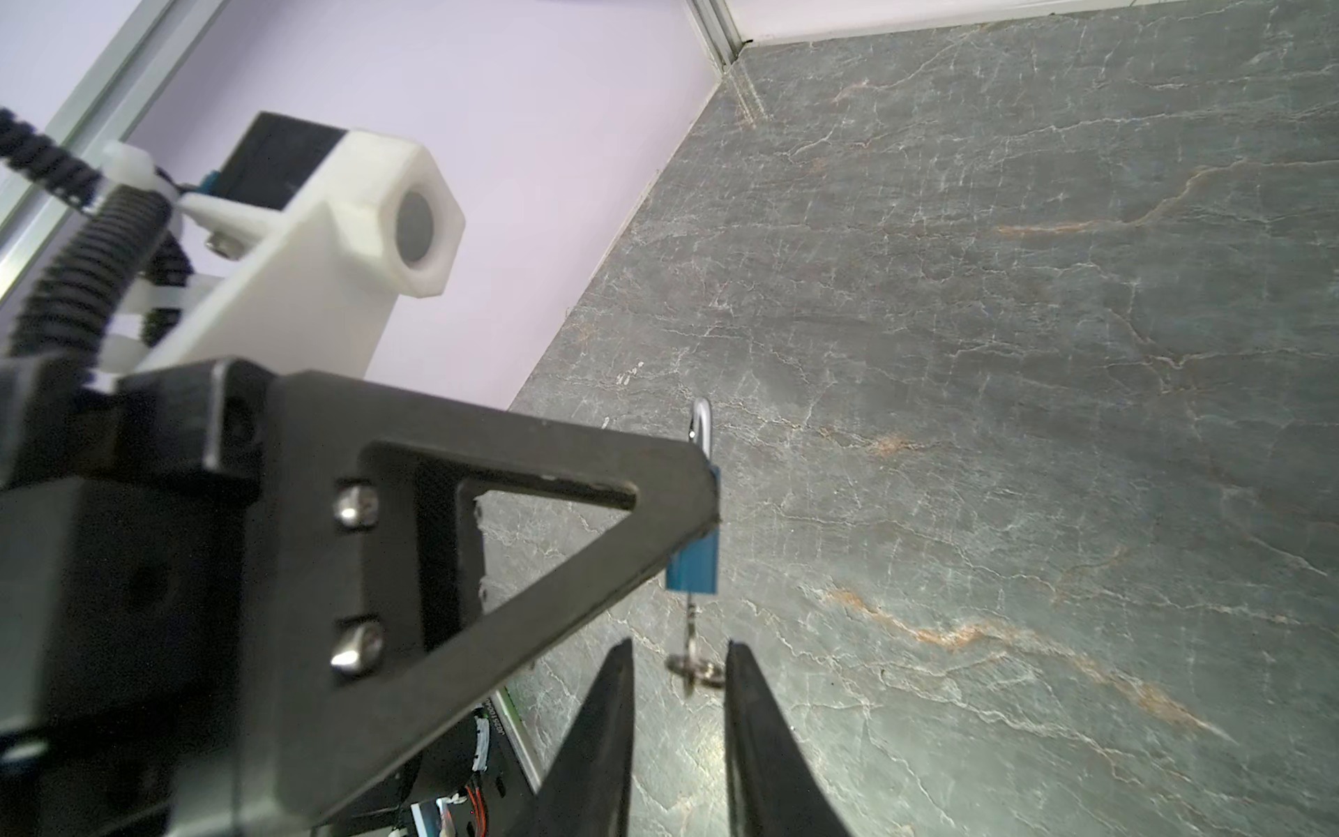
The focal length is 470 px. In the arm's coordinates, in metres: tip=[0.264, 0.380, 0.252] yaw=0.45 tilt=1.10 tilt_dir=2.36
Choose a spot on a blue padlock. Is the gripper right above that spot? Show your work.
Blue padlock: pixel (695, 558)
Spot straight below the gripper: (671, 670)
Gap right in the picture ≈ 0.011 m
Gap up in the picture ≈ 0.017 m
Picture right, in the arm's axes = (cos(yaw), sin(yaw)) = (cos(0.45), sin(0.45)) = (0.900, 0.435)
Picture up, in the arm's axes = (-sin(yaw), cos(yaw)) = (-0.435, 0.900)
Move = gap right * picture right + gap up * picture up = 0.011 * (0.900, 0.435) + 0.017 * (-0.435, 0.900) = (0.003, 0.020) m
Target = tip + move = (0.264, 0.380) + (0.003, 0.020) = (0.267, 0.400) m
Length of the move = sqrt(0.003^2 + 0.020^2) = 0.02022 m
Lined up (within 0.02 m)? 0.02022 >= 0.02, so no
